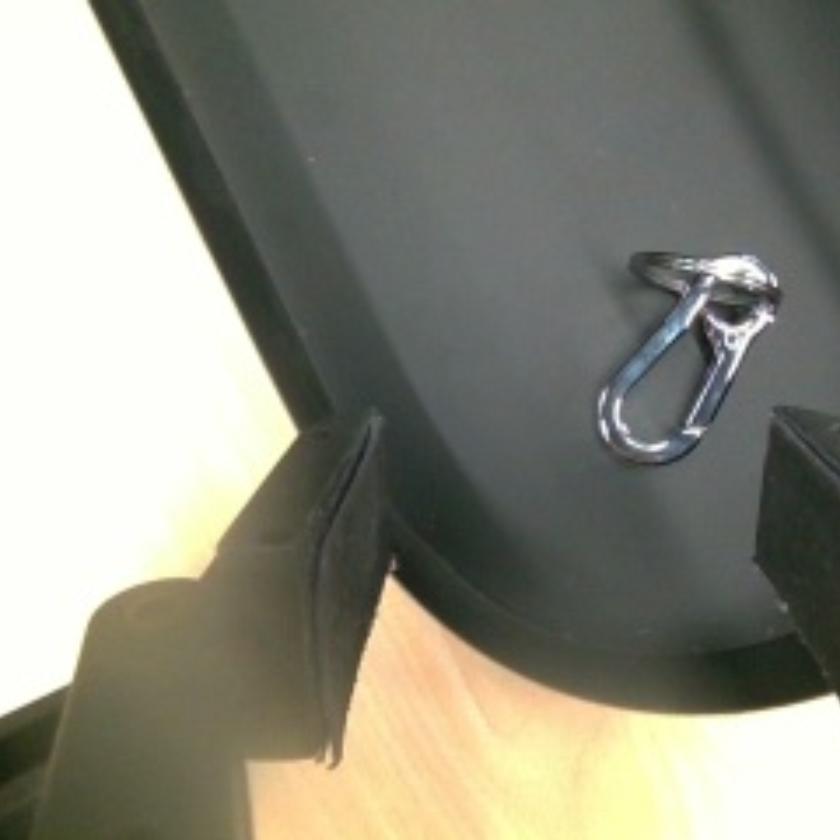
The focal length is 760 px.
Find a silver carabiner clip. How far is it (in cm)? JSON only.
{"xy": [726, 288], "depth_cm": 16.5}
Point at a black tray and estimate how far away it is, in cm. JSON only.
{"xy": [439, 155], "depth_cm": 16.4}
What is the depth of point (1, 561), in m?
0.165
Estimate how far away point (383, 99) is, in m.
0.163
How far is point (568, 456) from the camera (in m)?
0.166
